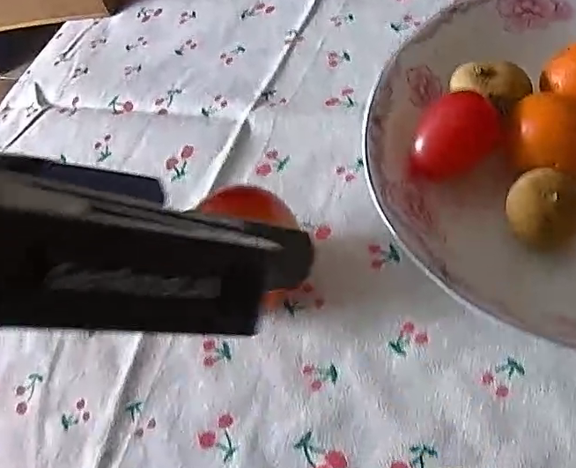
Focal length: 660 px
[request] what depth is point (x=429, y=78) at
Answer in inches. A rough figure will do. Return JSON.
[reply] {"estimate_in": 10}
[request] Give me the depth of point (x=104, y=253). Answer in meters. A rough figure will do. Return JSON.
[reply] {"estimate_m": 0.11}
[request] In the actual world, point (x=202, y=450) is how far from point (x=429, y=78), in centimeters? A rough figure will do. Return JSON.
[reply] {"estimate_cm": 16}
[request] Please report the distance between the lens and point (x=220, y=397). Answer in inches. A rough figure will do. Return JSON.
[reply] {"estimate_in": 9}
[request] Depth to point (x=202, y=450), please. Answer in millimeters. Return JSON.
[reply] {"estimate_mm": 211}
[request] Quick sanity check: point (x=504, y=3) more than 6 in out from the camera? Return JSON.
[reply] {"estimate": true}
